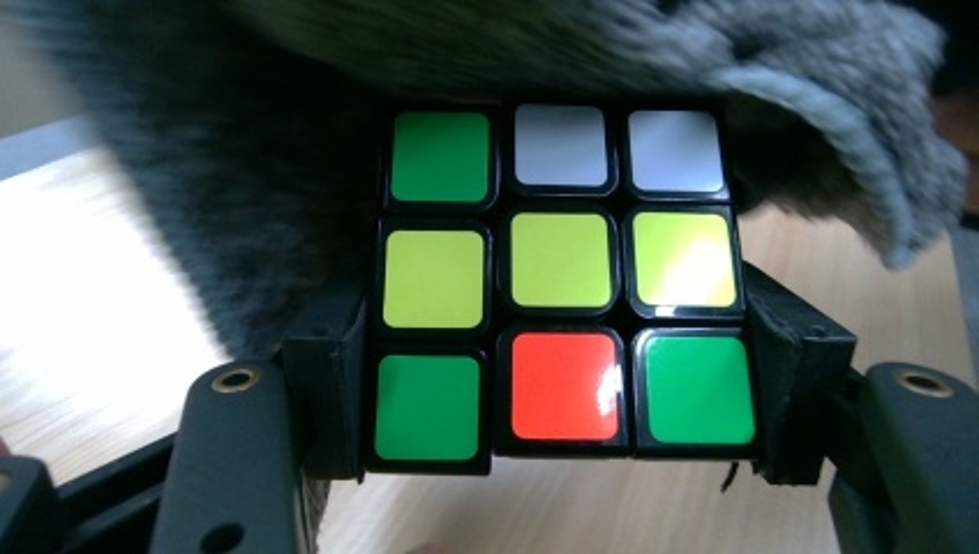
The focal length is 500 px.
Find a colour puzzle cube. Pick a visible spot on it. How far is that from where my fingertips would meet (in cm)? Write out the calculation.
Where the fingertips would meet: at (531, 310), depth ≈ 11.4 cm
Colour puzzle cube: at (559, 340), depth ≈ 8.3 cm
Forward = object depth - fingertip depth = 8.3 - 11.4 = -3.1 cm
Right of the fingertips ≈ 0.2 cm
Down from the fingertips ≈ 0.3 cm
Straight-line distance = √(forward² + right² + down²) = √((-3.1)² + 0.2² + 0.3²) = 3.1 cm
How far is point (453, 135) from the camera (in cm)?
9.1
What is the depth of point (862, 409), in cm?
6.6
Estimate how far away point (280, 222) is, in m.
0.10
